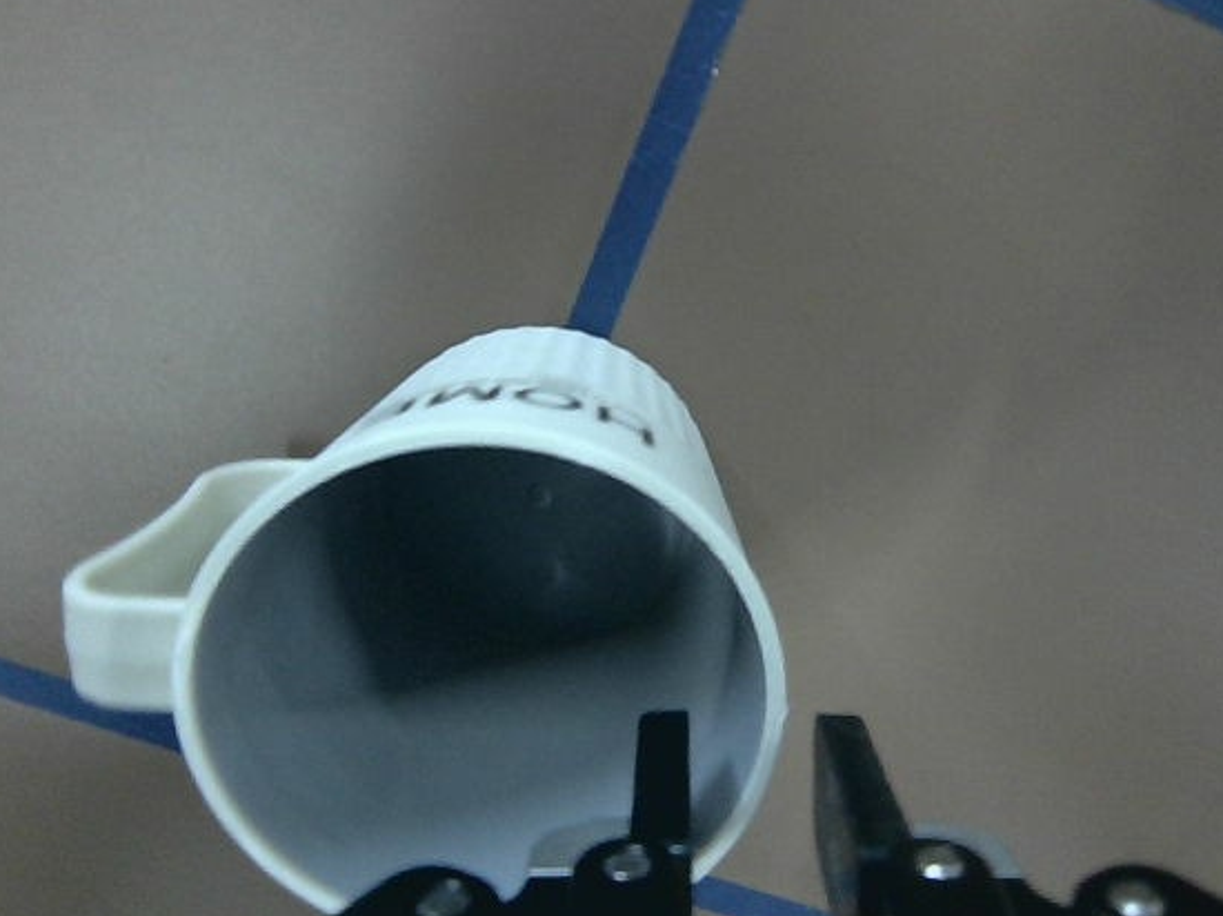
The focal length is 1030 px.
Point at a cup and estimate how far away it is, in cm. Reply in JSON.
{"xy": [332, 659], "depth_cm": 18.6}
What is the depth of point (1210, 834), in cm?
26.6
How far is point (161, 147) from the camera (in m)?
0.21
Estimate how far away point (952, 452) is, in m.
0.24
